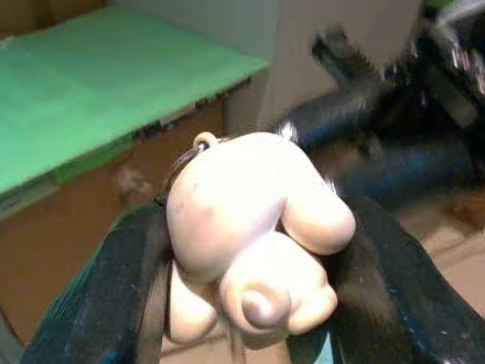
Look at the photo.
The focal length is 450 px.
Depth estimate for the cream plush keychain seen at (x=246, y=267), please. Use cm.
8
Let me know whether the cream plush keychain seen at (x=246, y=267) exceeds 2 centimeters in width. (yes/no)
Yes.
